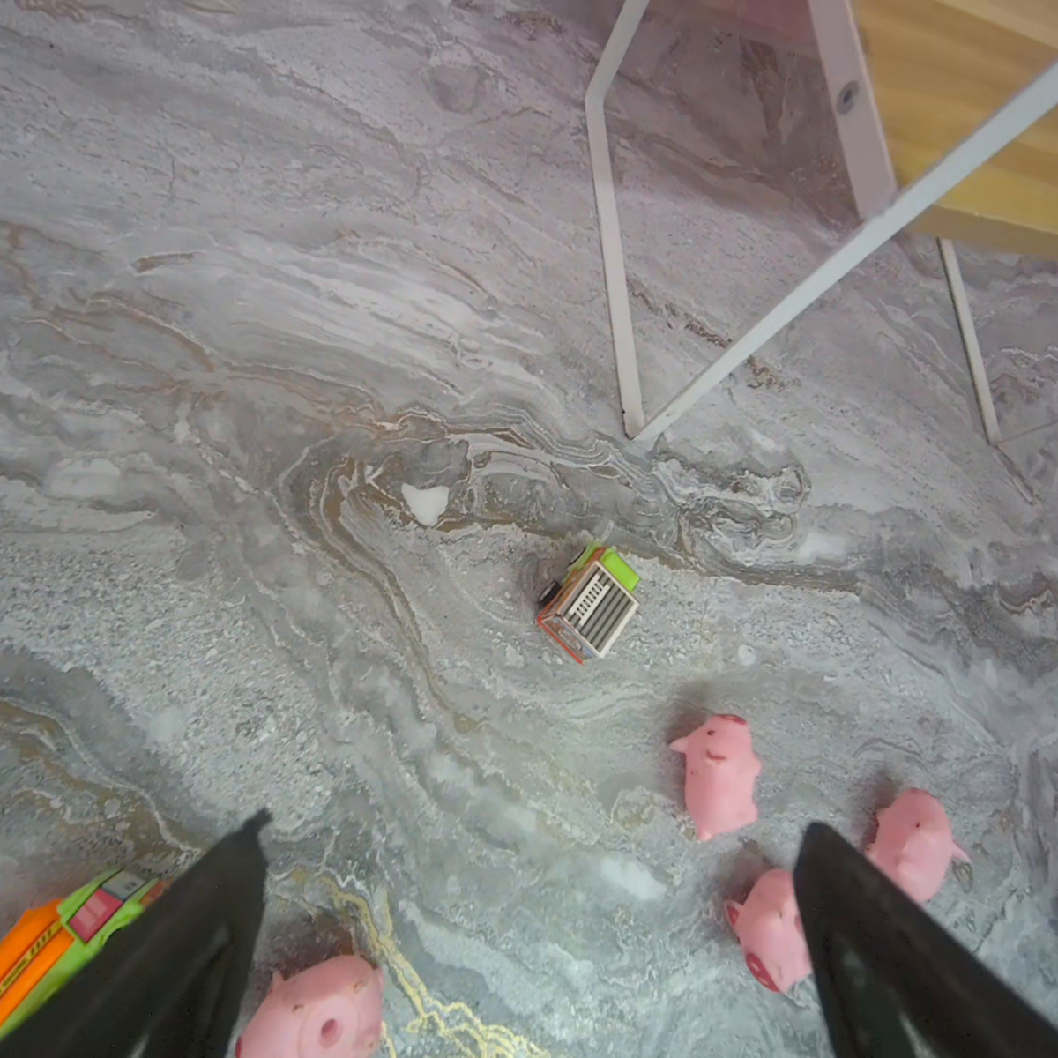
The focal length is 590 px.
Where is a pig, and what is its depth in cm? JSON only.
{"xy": [722, 765], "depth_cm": 25.3}
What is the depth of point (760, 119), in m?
0.41
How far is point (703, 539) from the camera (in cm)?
31.4
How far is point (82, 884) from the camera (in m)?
0.20
